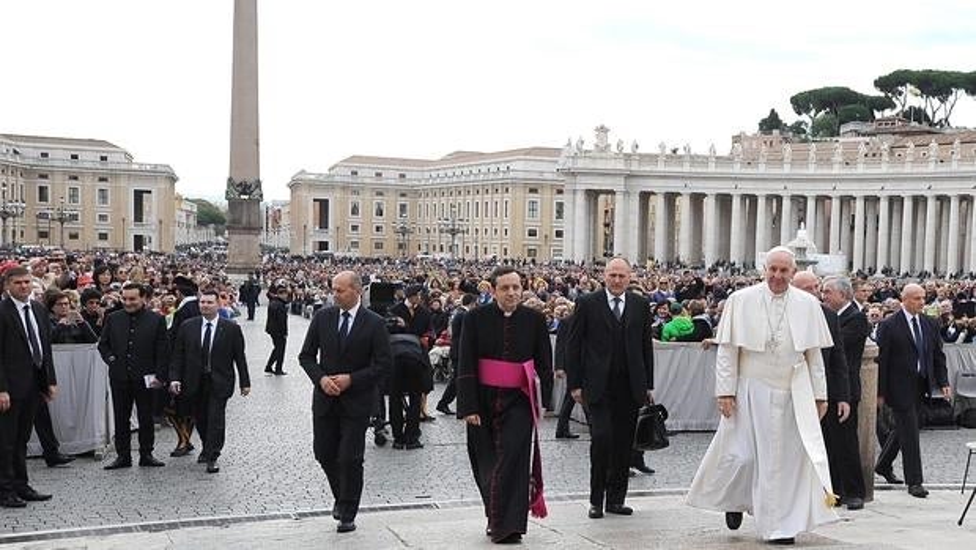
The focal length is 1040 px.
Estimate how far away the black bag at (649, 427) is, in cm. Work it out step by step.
Endpoints: (651, 403), (651, 450)
True size ≈ 33.2 cm
Apparent size = 450 - 403 = 47 px
Depth = focal length × true size / apparent size = 1040 × 33.2 / 47 = 734.6 cm
